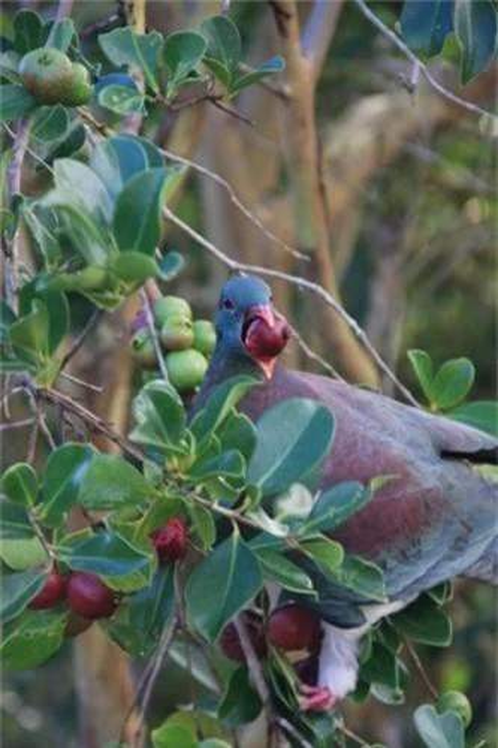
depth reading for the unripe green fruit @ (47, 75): 1.19 m
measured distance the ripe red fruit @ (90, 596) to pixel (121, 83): 0.26 m
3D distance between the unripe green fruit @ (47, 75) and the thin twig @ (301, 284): 0.24 m
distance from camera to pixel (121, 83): 1.29 m
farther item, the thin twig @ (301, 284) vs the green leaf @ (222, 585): The thin twig
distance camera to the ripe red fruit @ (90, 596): 1.23 m
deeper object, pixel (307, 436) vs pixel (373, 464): Pixel (373, 464)
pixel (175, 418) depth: 1.12 m
